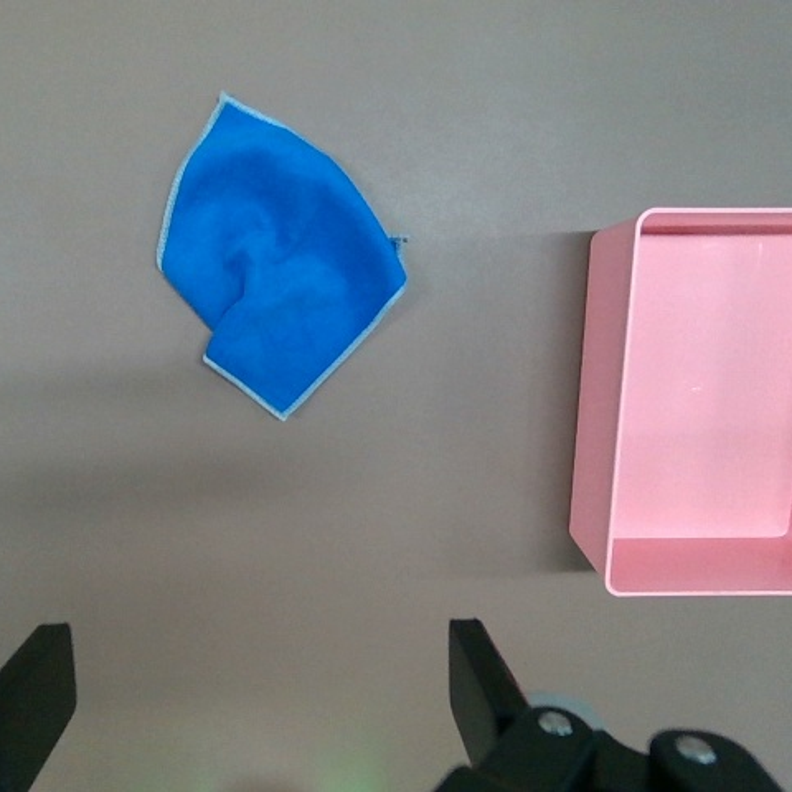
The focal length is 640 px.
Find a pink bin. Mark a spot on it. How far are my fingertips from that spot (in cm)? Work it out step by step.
Where the fingertips would meet: at (264, 631), depth ≈ 16.4 cm
Pink bin: at (703, 461), depth ≈ 62.1 cm
Forward = object depth - fingertip depth = 62.1 - 16.4 = 45.7 cm
Right of the fingertips ≈ 40.1 cm
Down from the fingertips ≈ 0.2 cm
Straight-line distance = √(forward² + right² + down²) = √(45.7² + 40.1² + 0.2²) = 60.8 cm
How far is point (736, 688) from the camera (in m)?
0.670
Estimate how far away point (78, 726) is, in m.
0.684
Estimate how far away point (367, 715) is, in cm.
68.0
